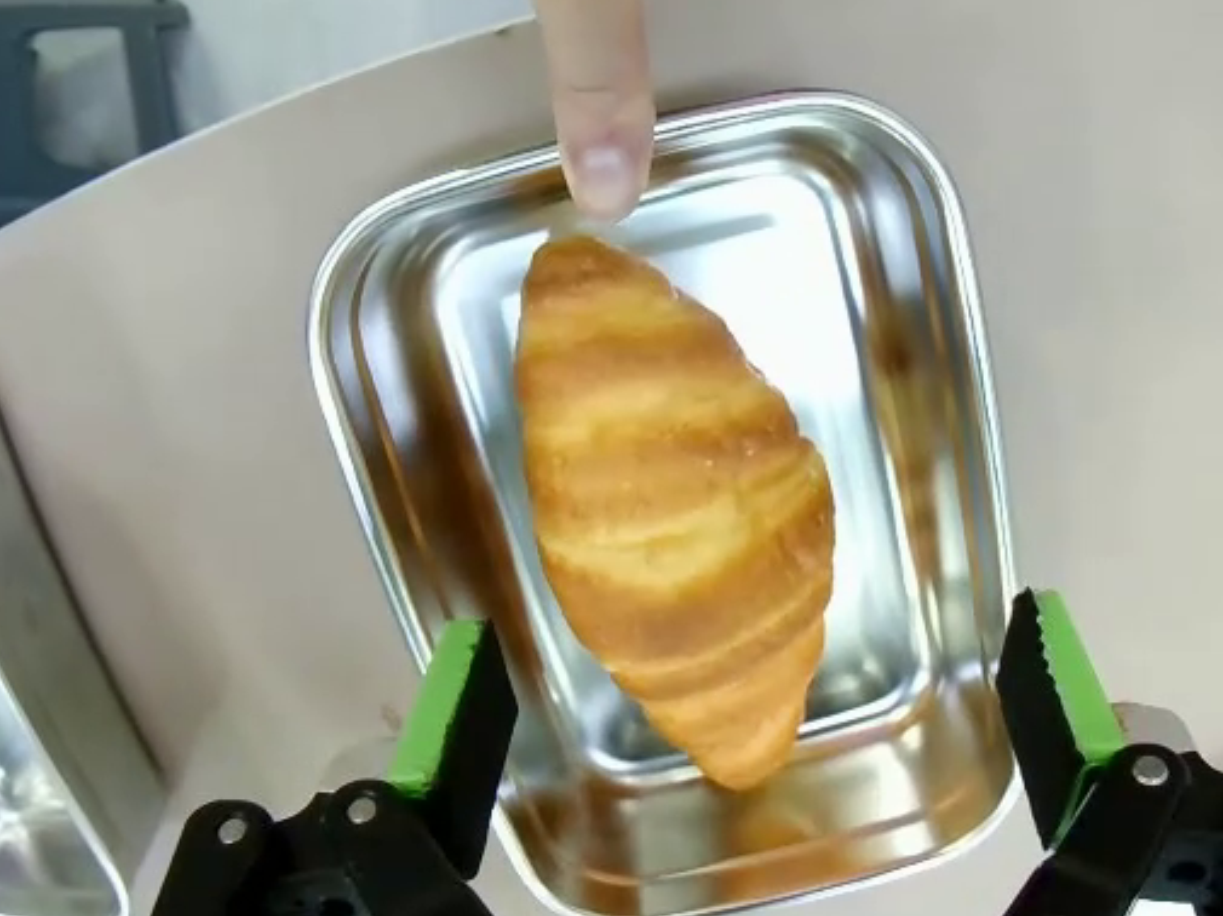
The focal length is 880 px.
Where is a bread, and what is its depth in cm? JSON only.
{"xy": [674, 478], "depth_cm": 17.0}
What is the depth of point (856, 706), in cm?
24.4
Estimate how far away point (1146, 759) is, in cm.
8.8
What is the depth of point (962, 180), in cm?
21.1
